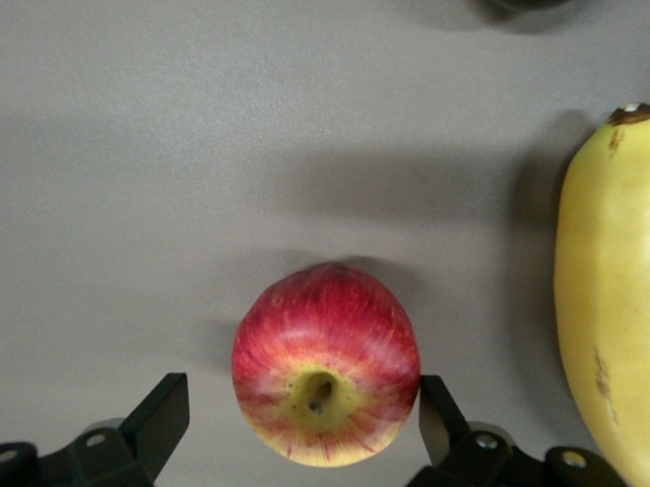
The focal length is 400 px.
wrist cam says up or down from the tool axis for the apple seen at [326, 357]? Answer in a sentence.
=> Aiming the end effector at the apple seen at [326, 357] requires, in the camera image, a move up.
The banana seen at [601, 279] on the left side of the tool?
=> No.
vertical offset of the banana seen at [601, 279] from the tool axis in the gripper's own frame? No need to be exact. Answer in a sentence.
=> In the tool frame, the up-or-down offset from the tool line to the banana seen at [601, 279] is 52 mm up.
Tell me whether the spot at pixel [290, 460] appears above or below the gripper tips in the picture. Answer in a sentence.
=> The spot at pixel [290, 460] appears below the gripper tips in the picture.
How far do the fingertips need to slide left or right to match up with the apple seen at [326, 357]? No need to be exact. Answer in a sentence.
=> Measured sideways from the fingers, the position of the apple seen at [326, 357] is 10 mm right.
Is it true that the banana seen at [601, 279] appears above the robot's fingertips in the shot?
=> Yes.
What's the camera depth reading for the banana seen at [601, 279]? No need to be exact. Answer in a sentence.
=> Judging by eye, the banana seen at [601, 279] is 145 mm from the camera.
